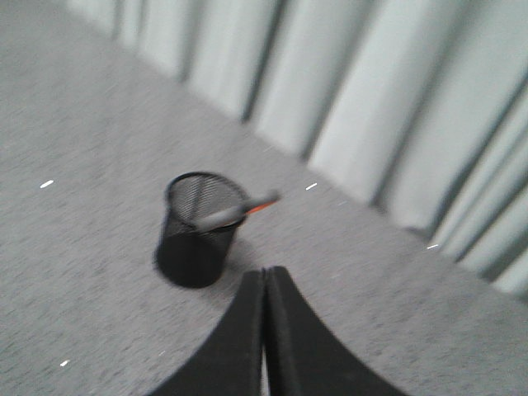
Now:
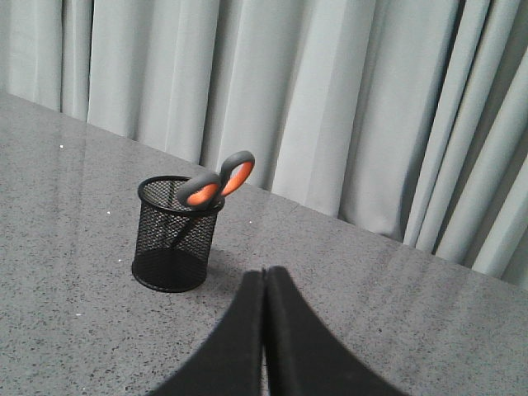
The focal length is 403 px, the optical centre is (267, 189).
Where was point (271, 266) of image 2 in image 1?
[288, 264]
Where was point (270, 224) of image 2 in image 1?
[299, 210]
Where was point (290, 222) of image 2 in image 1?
[321, 209]
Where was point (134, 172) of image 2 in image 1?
[174, 130]
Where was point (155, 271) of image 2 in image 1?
[174, 268]
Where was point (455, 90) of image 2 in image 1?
out of view
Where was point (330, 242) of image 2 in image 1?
[356, 240]
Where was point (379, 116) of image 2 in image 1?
[440, 111]
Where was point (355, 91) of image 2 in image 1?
[420, 82]
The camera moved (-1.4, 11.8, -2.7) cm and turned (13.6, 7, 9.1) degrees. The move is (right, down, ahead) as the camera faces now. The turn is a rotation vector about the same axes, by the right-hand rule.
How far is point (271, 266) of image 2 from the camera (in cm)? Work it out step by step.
Match in image 1: (288, 264)
Lens distortion: small
Without the rotation = (288, 264) rotated by (-13.6, -7, -9.1) degrees = (259, 369)
Parallax in y = 369 − 266 = 103 px
Pixels from centre = 369 − 189 = 180 px
Depth = (focal length × move down − pixels from centre × move ahead) / parallax = (403 × 11.8 − 180 × (-2.7)) / 103 = (4755.4 − (-486)) / 103 = 5241.4 / 103 = 50.9 cm
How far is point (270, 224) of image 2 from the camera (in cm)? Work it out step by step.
Match in image 1: (299, 210)
Lens distortion: small
Without the rotation = (299, 210) rotated by (-13.6, -7, -9.1) degrees = (261, 307)
Parallax in y = 307 − 224 = 83 px
Pixels from centre = 307 − 189 = 118 px
Depth = (focal length × move down − pixels from centre × move ahead) / parallax = (403 × 11.8 − 118 × (-2.7)) / 83 = (4755.4 − (-318.6)) / 83 = 5074 / 83 = 61.1 cm
